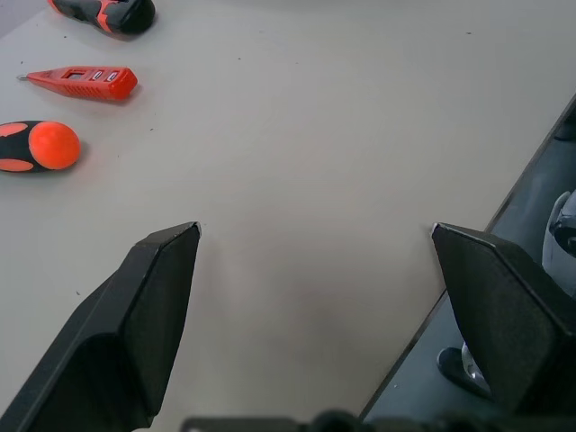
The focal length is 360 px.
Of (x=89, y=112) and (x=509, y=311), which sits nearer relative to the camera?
(x=509, y=311)

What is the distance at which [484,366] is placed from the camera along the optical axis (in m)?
0.074

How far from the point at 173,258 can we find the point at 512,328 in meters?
0.071

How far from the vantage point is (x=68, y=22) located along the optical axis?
0.251 m

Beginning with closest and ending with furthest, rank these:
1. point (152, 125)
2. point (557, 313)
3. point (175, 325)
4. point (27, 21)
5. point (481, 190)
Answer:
point (557, 313) < point (175, 325) < point (481, 190) < point (152, 125) < point (27, 21)

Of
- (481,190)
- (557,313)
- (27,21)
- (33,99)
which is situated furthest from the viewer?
(27,21)

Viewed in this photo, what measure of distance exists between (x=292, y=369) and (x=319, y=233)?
4.1cm

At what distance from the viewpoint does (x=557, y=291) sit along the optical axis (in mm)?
62

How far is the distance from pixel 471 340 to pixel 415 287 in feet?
0.070

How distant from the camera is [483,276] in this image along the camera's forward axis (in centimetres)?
7.7

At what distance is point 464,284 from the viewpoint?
0.086 metres

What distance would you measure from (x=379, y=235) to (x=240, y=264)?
0.044 m

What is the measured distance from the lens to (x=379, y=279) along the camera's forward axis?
0.338 ft

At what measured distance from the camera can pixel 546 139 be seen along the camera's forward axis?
12.0 centimetres

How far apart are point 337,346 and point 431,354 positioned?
0.025 meters

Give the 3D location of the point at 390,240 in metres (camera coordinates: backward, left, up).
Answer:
(-0.108, -0.031, -0.007)

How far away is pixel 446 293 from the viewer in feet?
0.320

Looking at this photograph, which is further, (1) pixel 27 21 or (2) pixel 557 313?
(1) pixel 27 21

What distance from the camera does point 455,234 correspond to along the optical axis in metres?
0.091

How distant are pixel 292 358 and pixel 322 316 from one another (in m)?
0.014

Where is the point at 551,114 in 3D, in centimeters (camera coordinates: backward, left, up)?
(-12.4, -9.4, 3.7)

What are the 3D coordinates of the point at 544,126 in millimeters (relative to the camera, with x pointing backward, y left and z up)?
(-122, -90, 32)

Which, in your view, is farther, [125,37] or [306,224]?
[125,37]
